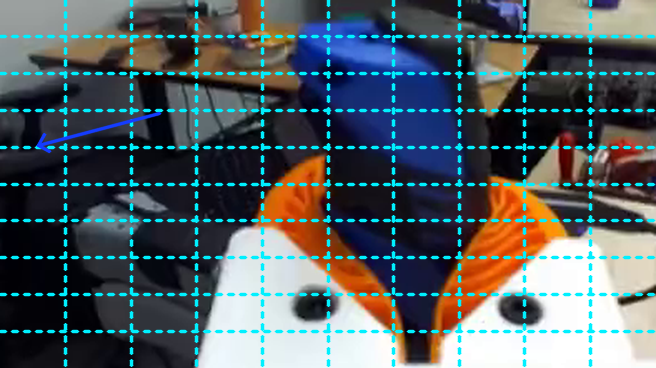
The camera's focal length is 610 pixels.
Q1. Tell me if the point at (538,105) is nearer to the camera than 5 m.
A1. yes

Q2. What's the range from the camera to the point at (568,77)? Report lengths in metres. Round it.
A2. 2.6

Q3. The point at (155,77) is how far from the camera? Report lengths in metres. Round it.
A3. 1.9

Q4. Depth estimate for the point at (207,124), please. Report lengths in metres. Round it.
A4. 3.0

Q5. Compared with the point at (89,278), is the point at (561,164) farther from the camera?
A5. yes

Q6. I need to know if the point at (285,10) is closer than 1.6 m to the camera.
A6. no

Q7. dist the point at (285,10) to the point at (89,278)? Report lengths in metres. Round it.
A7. 3.1

